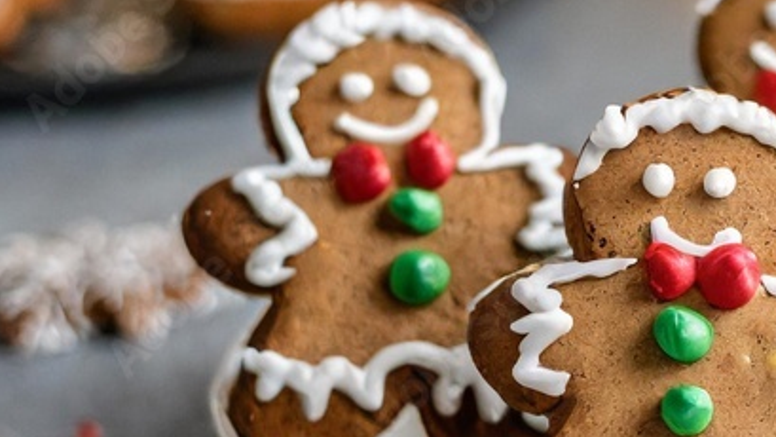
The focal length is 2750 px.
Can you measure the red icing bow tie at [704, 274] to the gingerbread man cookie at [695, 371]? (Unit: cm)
1.8 centimeters
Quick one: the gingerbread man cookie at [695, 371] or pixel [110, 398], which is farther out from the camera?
pixel [110, 398]
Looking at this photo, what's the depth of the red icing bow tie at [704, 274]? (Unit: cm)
50.2 centimeters
